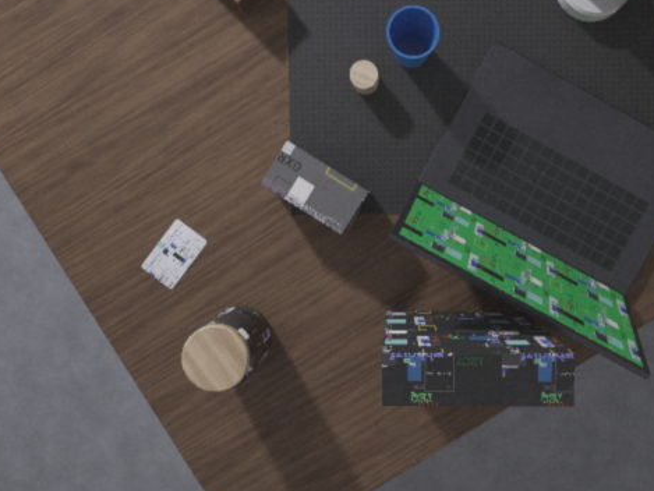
The estimated depth of the box at 315,189 from the camera is 903 millimeters.
Between the point at 548,182 and the point at 478,474, the one more in the foreground is the point at 548,182.
The jar at 226,349 appears at a camera distance of 860 millimeters.
The scene depth at the cup at 412,35 is 948 millimeters.
Of the point at 498,142 and the point at 476,462, the camera is closer to the point at 498,142.
